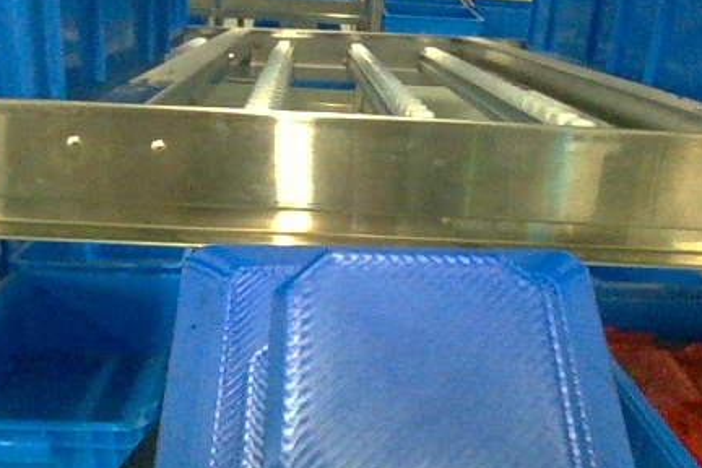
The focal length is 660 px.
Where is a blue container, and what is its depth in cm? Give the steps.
Pixel: (332, 397)
Edges: (161, 439), (626, 439)
Apparent size = 626 - 161 = 465 px
Actual size ≈ 4.5 cm
Distance from the camera = focal length × actual size / apparent size = 660 × 4.5 / 465 = 6.4 cm
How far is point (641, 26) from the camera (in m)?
0.776
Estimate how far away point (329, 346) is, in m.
0.065
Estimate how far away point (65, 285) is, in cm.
111.7
